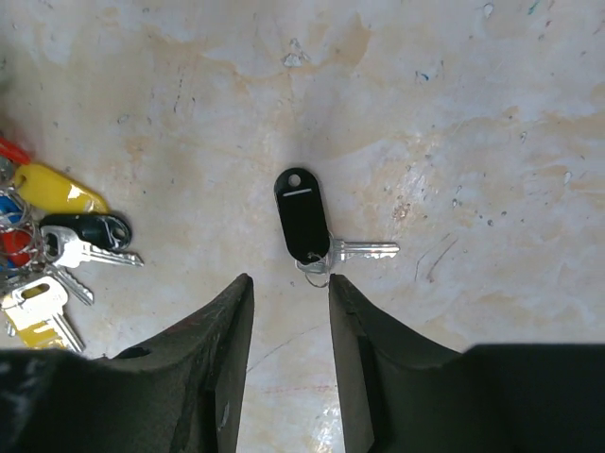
which is farther from the gripper fingertips, the yellow tag at (43, 188) or the black-tagged key at (297, 188)? The yellow tag
Judging by the photo, are the gripper fingertips left of the red-tagged key at (11, 151) or right of it? Right
